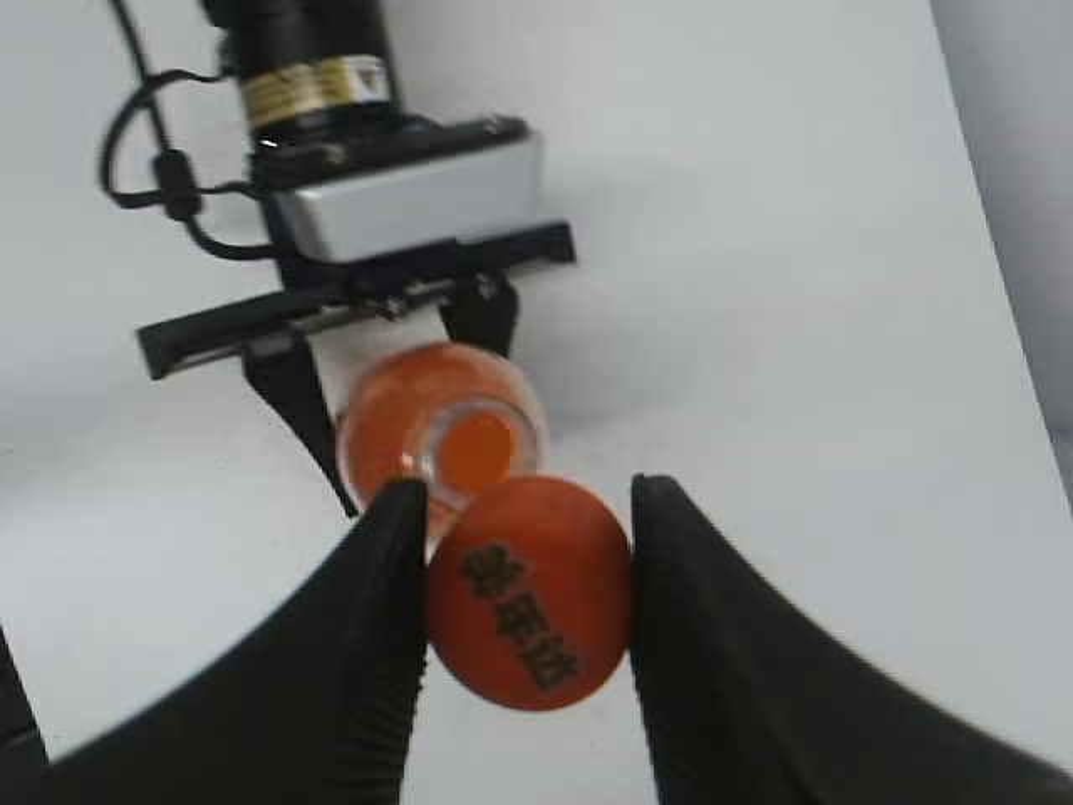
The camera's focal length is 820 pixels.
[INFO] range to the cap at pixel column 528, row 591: 4.1 inches
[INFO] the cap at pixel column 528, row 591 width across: 1.1 inches
